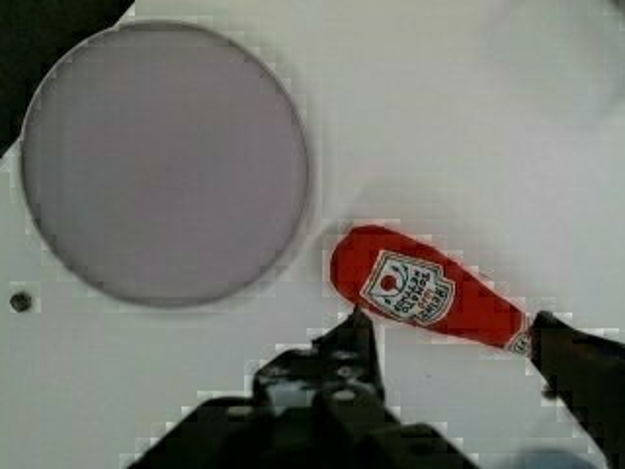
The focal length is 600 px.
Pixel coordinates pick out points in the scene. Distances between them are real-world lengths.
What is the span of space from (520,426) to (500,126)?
260mm

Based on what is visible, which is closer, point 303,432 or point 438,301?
point 303,432

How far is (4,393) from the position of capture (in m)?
0.523

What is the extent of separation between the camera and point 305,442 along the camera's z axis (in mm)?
104

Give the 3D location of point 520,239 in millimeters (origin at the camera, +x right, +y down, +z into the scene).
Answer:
(181, 4, 516)

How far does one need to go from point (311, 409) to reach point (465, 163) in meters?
0.443

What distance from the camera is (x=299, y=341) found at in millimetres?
520

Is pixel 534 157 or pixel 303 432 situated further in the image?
pixel 534 157

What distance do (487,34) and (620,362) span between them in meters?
0.444

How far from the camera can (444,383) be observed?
0.517 meters

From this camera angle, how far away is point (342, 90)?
518 mm

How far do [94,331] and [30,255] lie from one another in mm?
85

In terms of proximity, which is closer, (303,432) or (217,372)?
(303,432)

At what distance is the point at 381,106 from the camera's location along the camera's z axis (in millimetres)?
519

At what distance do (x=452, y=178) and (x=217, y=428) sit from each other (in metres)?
0.448

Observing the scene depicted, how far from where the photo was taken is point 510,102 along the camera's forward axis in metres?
0.519

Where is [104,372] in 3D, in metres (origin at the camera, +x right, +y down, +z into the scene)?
(-0.175, 0.116, 0.521)

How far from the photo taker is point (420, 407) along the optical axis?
20.39 inches

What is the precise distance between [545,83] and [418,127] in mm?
118

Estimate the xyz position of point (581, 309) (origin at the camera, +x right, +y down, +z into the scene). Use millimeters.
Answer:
(232, 65, 513)

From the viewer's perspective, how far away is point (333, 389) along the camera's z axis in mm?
112
